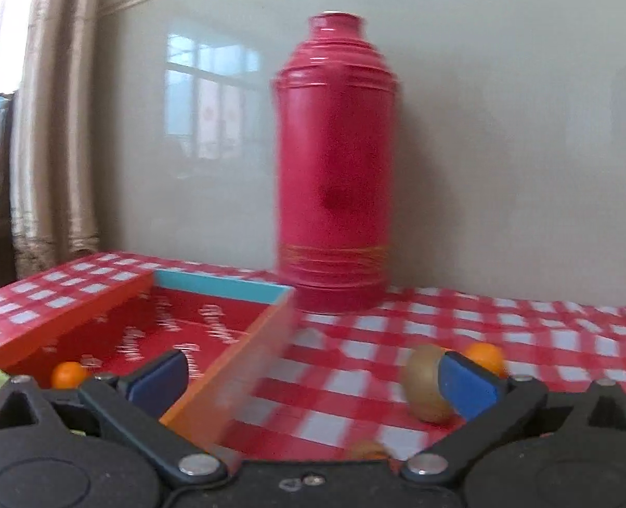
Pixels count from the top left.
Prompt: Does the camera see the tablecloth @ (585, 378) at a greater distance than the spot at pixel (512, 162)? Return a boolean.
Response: false

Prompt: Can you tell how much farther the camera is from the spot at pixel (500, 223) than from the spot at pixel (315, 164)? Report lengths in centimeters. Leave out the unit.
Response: 9.2

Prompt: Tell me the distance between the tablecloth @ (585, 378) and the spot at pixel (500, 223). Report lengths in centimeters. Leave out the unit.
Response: 27.1

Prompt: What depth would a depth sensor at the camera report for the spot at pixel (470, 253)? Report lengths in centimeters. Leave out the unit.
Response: 52.8

